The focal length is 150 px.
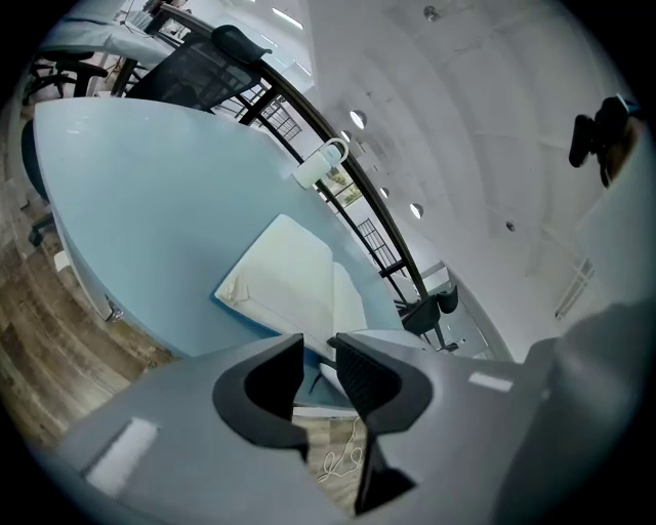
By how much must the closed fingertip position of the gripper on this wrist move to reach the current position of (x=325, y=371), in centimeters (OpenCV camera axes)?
(-0.6, 7.8, 4.4)

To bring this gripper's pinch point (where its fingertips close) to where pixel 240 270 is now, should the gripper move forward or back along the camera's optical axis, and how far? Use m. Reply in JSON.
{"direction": "forward", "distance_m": 0.026}

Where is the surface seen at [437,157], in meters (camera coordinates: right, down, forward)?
(3.082, -2.720, 3.176)

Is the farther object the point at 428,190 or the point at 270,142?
the point at 428,190

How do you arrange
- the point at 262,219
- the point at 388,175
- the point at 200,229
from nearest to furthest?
the point at 200,229, the point at 262,219, the point at 388,175

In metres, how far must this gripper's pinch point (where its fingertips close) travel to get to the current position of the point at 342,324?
0.136

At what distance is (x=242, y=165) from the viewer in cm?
26.4

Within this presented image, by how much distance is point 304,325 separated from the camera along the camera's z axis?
6.24 inches

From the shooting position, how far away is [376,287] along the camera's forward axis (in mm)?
683

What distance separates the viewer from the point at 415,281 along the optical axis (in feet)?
4.026

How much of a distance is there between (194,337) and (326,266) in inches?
8.72

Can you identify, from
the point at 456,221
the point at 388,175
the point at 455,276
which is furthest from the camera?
the point at 388,175

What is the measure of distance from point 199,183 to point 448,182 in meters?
5.325

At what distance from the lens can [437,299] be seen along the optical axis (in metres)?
0.977

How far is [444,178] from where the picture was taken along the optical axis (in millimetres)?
3476

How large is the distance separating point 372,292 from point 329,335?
427mm

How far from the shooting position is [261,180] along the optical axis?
29.9cm

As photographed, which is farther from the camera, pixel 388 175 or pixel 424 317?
pixel 388 175

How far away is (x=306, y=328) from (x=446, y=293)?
1.205m

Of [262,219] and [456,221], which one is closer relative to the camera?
[262,219]

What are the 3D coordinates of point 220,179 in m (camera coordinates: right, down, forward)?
(-0.153, -0.116, 0.192)

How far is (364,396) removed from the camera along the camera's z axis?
0.068 meters

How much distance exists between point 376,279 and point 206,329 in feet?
2.662

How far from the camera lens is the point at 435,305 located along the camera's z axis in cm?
98.8

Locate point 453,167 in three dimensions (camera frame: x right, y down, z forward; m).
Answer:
(3.310, -2.292, 2.892)

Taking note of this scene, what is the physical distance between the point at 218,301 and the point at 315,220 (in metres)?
0.366

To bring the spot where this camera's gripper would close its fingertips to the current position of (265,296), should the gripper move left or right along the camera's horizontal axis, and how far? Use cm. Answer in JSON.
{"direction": "left", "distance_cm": 6.3}
